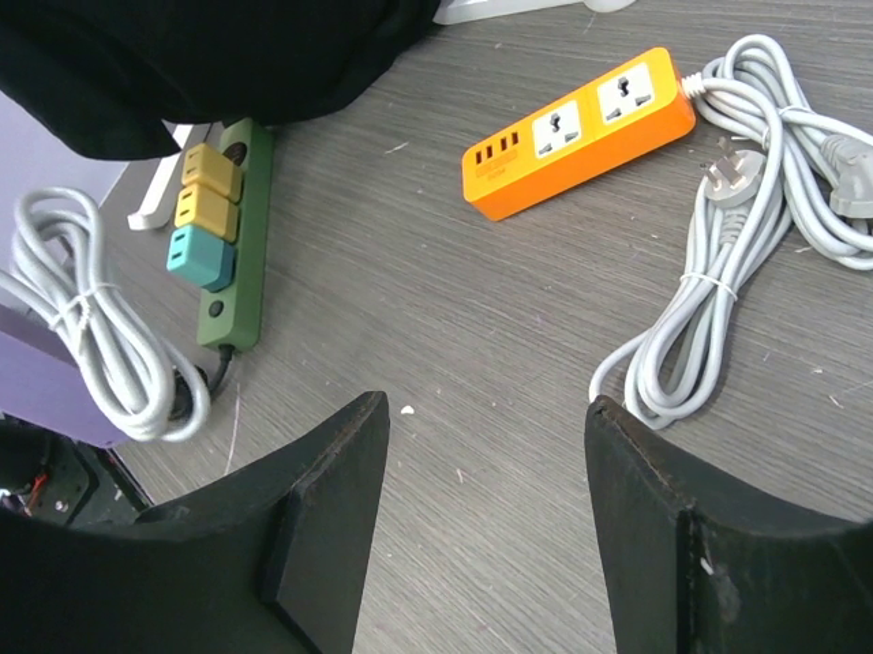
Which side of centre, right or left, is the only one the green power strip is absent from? right
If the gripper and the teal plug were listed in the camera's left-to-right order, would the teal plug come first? yes
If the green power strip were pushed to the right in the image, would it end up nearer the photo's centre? yes
